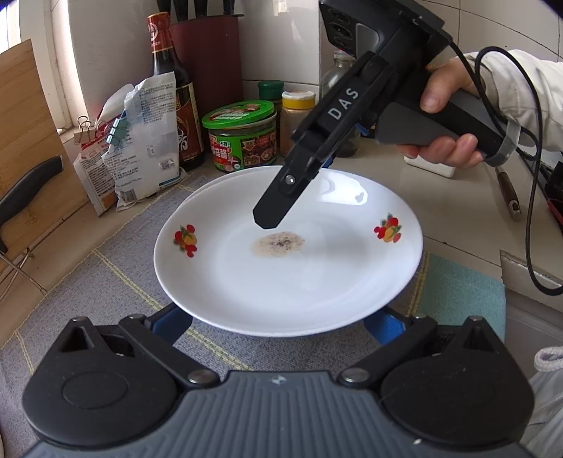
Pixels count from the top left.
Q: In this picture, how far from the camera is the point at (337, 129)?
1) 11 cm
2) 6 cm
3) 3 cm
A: 1
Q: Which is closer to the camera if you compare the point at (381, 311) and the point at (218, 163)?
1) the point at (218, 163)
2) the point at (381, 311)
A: 2
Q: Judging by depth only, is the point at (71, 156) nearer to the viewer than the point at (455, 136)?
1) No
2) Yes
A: 1
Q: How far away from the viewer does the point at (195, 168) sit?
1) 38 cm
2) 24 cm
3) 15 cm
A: 1
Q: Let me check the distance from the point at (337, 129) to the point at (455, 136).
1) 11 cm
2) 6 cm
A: 1
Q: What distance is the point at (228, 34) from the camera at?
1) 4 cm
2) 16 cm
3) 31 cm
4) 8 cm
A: 3
